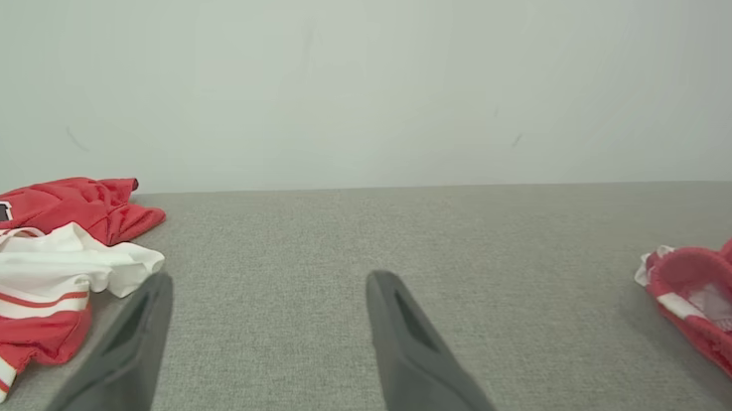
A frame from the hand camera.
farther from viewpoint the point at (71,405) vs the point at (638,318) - The point at (638,318)
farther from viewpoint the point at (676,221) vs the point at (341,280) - The point at (676,221)
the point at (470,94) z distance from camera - 0.657 metres
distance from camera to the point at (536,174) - 0.708 metres
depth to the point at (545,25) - 0.640 metres
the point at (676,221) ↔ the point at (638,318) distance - 0.163 metres
